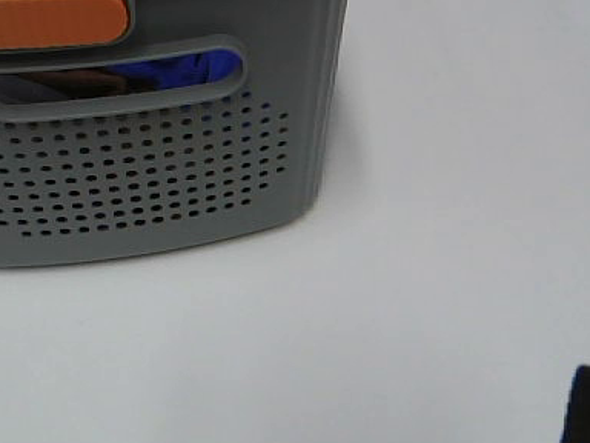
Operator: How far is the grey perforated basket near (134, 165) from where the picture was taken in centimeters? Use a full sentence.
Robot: Seen from the camera, the grey perforated basket near (134, 165) lies at a depth of 38.9 cm.
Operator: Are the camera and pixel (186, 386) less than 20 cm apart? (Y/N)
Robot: N.
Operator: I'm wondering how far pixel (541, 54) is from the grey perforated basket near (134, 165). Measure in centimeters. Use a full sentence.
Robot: The distance separating the grey perforated basket near (134, 165) and pixel (541, 54) is roughly 36.0 cm.
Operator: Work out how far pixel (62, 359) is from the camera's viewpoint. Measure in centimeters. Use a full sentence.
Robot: The camera is separated from pixel (62, 359) by 41.1 cm.
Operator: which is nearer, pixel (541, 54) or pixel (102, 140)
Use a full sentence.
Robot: Between pixel (541, 54) and pixel (102, 140), the one closer to the camera is pixel (102, 140).
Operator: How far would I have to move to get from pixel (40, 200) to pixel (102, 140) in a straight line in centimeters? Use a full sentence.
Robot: Measured in 3D, the distance from pixel (40, 200) to pixel (102, 140) is 5.6 cm.
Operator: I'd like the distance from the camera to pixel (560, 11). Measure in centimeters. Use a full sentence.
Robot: The distance from the camera to pixel (560, 11) comes out to 64.0 cm.
